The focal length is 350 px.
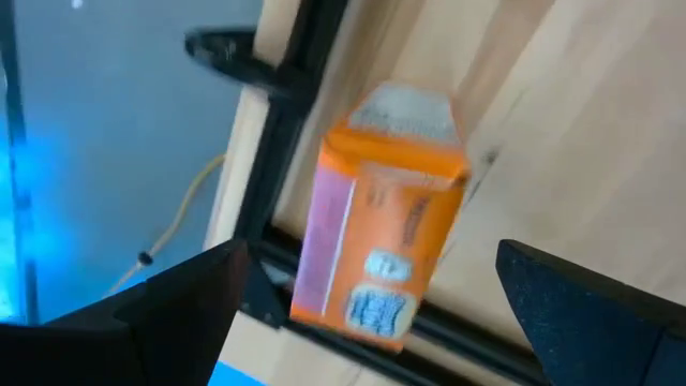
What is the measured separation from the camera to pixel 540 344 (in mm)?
87

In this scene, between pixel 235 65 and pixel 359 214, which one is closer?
pixel 359 214

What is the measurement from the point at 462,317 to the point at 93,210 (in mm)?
1729

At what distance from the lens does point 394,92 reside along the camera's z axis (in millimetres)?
171

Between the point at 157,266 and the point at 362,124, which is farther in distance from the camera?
the point at 157,266

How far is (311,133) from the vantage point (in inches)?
8.75

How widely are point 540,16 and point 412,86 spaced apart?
7.0 centimetres

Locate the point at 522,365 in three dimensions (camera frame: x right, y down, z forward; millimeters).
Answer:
(128, 122, 248)

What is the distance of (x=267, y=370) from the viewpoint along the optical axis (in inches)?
13.24

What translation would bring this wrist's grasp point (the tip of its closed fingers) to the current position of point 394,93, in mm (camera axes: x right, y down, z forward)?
(14, -69, 61)

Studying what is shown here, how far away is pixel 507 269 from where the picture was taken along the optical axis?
10.1cm

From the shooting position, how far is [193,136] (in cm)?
123.2

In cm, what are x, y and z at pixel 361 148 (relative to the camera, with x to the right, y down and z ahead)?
(0.4, -1.3, 9.4)

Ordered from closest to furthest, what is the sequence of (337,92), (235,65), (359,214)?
(359,214), (235,65), (337,92)

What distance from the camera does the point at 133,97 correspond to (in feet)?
4.003

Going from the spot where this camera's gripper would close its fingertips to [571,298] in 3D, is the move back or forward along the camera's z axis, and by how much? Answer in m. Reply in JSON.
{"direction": "back", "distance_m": 0.033}

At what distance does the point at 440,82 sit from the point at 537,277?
135mm

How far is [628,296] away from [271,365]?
0.324 meters

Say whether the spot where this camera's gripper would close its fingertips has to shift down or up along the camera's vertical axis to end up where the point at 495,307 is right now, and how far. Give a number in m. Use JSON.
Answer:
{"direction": "down", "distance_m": 0.060}

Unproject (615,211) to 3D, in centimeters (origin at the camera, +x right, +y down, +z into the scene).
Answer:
(15.8, 0.9, 20.1)

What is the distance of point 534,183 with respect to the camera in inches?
8.06

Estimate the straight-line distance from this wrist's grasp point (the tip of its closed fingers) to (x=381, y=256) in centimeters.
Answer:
0.8

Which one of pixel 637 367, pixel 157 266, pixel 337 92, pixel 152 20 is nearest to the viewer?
pixel 637 367

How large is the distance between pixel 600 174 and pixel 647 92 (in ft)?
0.150

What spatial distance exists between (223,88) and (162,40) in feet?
0.792

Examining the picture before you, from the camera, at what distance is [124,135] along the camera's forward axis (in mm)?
1301
